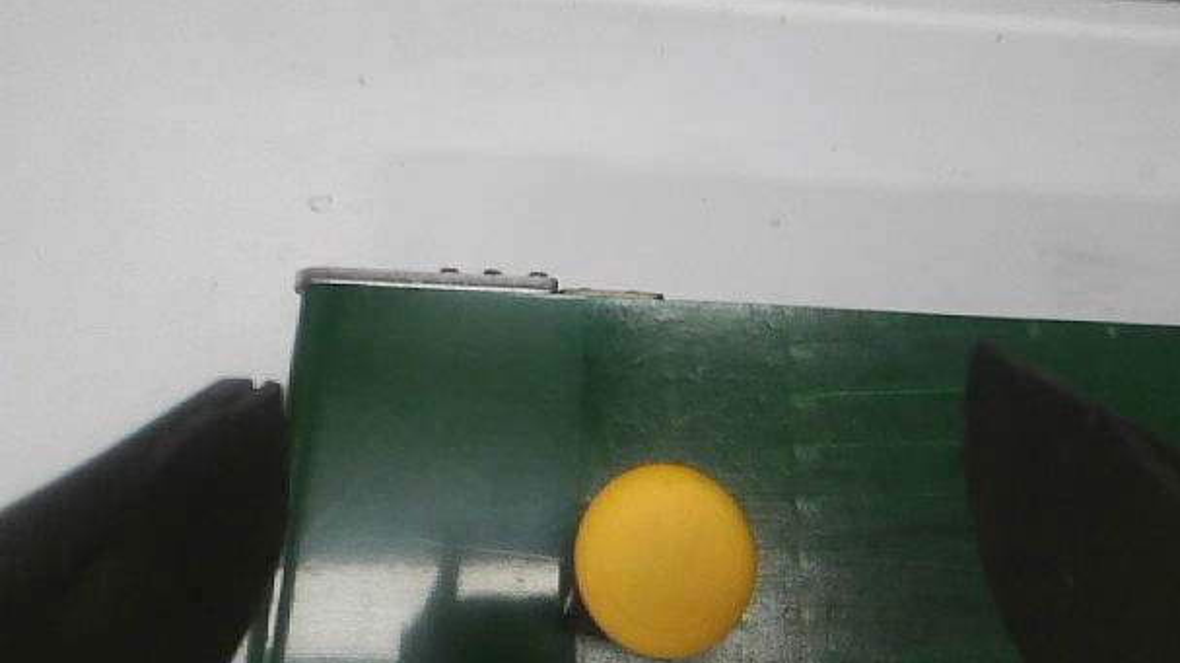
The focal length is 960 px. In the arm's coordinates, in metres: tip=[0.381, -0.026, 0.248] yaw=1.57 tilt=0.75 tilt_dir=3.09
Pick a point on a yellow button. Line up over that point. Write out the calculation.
Yellow button: pixel (663, 547)
Spot straight below the gripper: (584, 545)
Offset right in the image ~ 0.016 m
Offset up in the image ~ 0.000 m
Image right, in the arm's axes = (cos(yaw), sin(yaw)) = (cos(1.57), sin(1.57)) = (0.001, 1.000)
Image up, in the arm's axes = (-sin(yaw), cos(yaw)) = (-1.000, 0.001)
Move = offset right * image right + offset up * image up = 0.016 * (0.001, 1.000) + 0.000 * (-1.000, 0.001) = (0.000, 0.016) m
New position = tip + move = (0.381, -0.026) + (0.000, 0.016) = (0.381, -0.010) m
Distance to move = sqrt(0.000**2 + 0.016**2) = 0.016 m
Lined up to begin with (within 0.02 m)? 0.016 < 0.02, so yes
